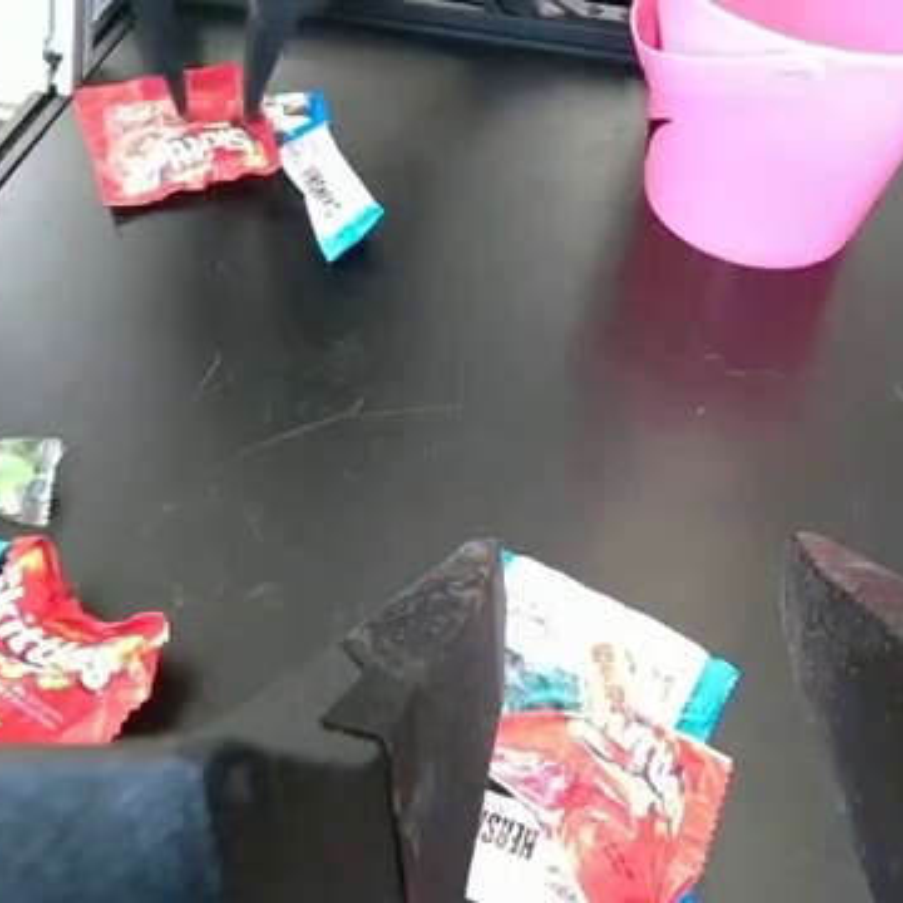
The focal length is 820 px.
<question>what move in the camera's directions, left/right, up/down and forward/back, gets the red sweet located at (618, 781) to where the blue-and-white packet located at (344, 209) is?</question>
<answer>0.112 metres to the left, 0.195 metres up, 0.153 metres forward.</answer>
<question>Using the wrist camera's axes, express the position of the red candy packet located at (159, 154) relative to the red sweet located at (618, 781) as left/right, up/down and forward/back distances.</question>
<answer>0.207 metres to the left, 0.228 metres up, 0.174 metres forward.</answer>
